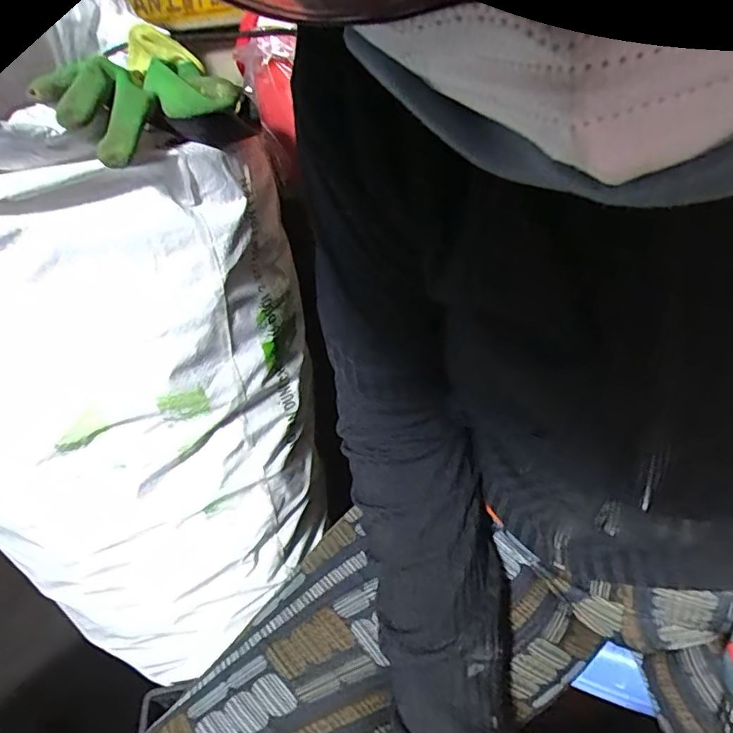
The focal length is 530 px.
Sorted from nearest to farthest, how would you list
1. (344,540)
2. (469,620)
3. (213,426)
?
(469,620)
(344,540)
(213,426)

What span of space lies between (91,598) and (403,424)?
1.334 ft

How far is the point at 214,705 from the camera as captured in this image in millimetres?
351

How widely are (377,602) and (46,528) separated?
33.2cm

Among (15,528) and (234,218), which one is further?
(15,528)

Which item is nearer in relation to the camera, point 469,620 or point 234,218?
point 469,620

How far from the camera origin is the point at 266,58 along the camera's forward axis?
541 millimetres

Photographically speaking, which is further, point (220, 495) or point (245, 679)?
point (220, 495)

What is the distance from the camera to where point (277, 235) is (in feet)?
1.78

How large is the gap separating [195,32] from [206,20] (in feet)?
0.09

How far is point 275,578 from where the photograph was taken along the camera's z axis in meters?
0.58

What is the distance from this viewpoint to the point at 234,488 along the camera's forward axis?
52.5 cm

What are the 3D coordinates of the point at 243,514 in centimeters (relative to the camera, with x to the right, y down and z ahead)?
(-12.6, 15.1, 53.7)

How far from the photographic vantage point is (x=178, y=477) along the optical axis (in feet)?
1.62

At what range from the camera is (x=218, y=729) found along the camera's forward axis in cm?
33.9

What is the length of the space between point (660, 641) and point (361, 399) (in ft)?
0.87

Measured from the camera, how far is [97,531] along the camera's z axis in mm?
487

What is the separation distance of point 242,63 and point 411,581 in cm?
54.6

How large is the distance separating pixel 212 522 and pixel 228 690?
186 millimetres

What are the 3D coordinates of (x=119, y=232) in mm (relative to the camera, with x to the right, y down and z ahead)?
(-187, -101, 397)

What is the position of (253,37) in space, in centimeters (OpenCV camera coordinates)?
(-11.6, -33.7, 53.9)

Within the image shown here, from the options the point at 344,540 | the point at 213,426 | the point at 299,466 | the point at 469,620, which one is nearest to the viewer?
the point at 469,620

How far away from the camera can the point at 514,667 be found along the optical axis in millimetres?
371
